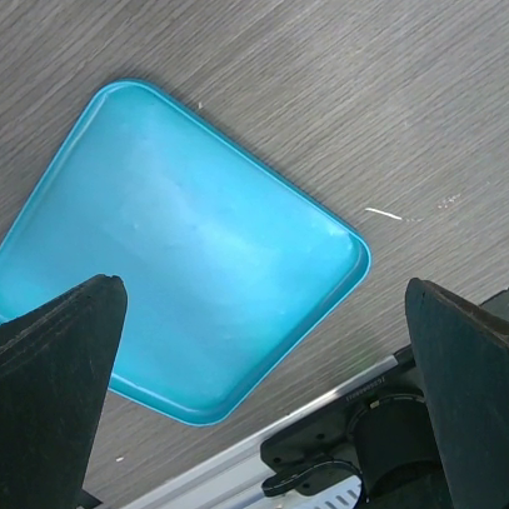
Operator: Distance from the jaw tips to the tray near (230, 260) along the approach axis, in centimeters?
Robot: Roughly 9.6 centimeters.
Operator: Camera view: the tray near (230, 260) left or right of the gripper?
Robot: For the tray near (230, 260), it's left.
